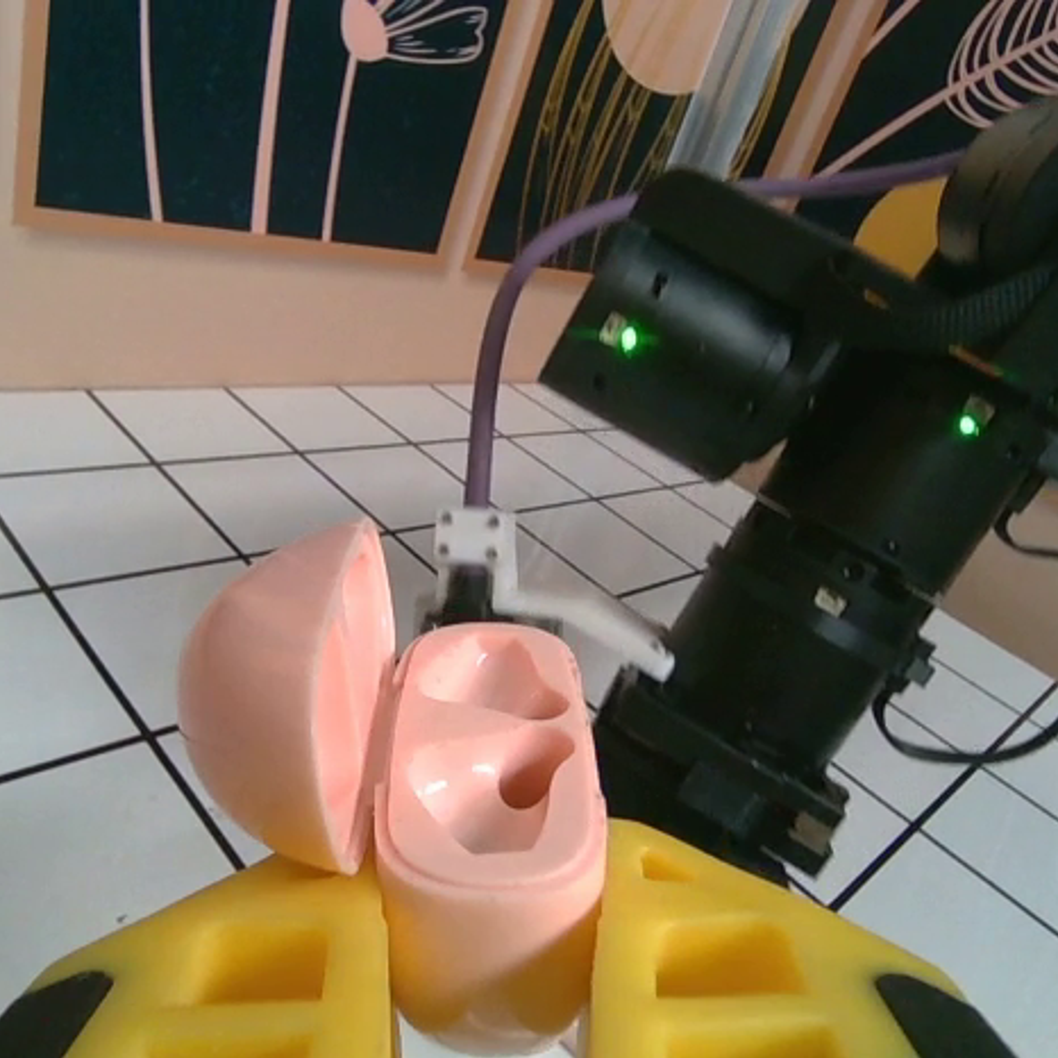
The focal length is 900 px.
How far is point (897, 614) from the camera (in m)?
0.23
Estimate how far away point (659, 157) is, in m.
0.82
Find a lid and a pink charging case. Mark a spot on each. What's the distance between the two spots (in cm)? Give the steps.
Lid: pixel (289, 652), depth ≈ 7.2 cm
Pink charging case: pixel (450, 759), depth ≈ 8.6 cm
Gap in the image plane ≈ 1.7 cm
Depth gap = 8.6 - 7.2 = 1.4 cm
Total distance = sqrt(gap in the image plane^2 + depth gap^2) = sqrt(1.7^2 + 1.4^2) = 2.2 cm
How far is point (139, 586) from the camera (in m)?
0.41
